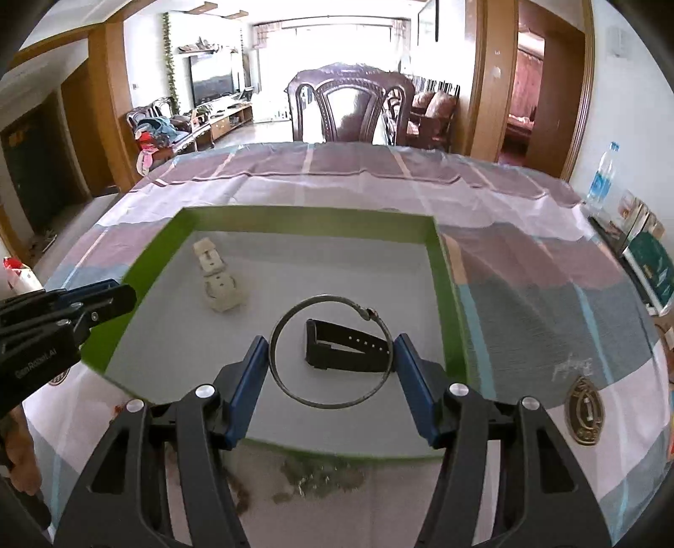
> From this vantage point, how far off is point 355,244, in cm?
26.2 cm
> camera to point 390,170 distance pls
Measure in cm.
47.8 cm
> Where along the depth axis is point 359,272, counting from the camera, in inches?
10.8 in
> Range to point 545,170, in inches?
77.1 in
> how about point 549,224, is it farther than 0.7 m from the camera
No
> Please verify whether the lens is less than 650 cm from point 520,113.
Yes
